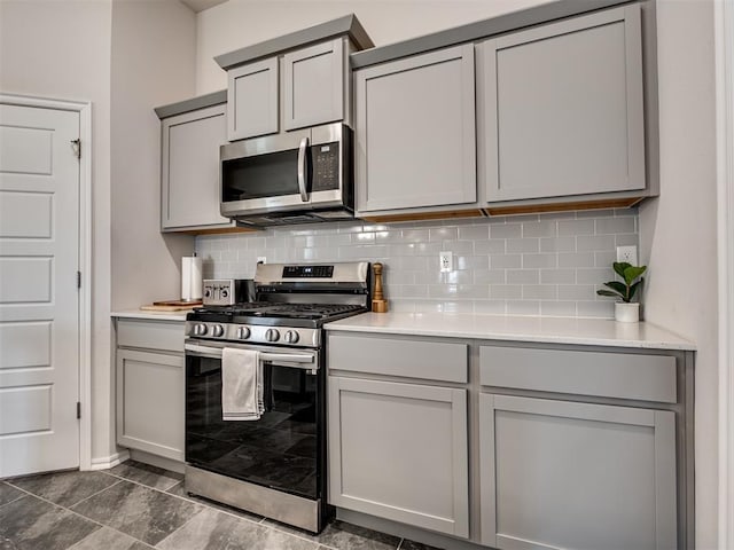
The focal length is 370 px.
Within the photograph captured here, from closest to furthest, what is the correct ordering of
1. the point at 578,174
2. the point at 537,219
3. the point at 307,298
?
the point at 578,174, the point at 537,219, the point at 307,298

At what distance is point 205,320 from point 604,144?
197 cm

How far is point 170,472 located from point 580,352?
2.27 metres

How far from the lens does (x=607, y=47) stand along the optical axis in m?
1.49

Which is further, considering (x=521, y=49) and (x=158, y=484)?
(x=158, y=484)

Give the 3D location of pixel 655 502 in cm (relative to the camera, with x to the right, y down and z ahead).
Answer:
(92, 73, 119)

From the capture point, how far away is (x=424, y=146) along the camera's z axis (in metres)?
1.80

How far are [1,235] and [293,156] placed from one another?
1.70 metres

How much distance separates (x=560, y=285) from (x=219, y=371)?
1.75 meters

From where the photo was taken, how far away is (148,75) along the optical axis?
252cm

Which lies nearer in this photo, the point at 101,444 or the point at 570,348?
the point at 570,348

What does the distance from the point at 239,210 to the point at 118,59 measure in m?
1.29

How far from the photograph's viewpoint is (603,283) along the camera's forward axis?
1.77 m

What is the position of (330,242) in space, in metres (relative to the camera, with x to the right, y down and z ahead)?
(-0.23, -0.21, 2.36)

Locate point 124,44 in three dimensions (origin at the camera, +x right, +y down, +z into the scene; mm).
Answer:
(-1541, -1468, 2363)

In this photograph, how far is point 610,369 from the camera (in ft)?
4.00

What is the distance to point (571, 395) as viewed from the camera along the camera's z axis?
1.27m

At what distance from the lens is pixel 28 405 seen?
2.14m

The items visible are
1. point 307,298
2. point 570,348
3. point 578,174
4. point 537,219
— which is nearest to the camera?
point 570,348

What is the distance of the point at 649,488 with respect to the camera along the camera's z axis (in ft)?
3.92

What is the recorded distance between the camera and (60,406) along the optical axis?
219 cm

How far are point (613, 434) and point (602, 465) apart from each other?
114mm
